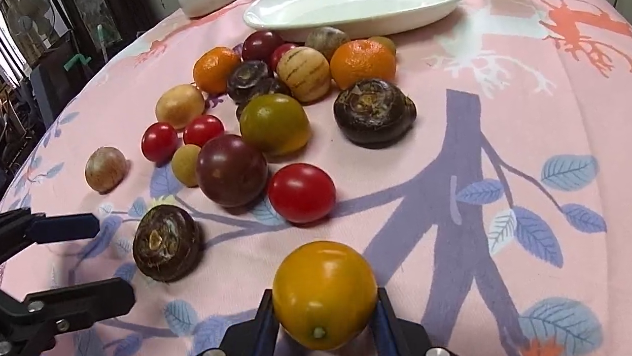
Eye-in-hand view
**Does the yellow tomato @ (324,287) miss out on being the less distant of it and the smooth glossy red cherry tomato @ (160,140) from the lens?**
no

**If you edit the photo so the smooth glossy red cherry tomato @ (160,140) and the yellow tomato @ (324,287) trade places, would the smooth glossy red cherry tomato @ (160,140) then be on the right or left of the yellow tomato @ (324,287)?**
right

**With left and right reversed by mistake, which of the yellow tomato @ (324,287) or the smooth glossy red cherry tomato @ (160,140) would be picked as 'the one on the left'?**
the yellow tomato

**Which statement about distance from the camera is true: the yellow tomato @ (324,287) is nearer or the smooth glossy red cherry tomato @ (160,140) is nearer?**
the yellow tomato is nearer

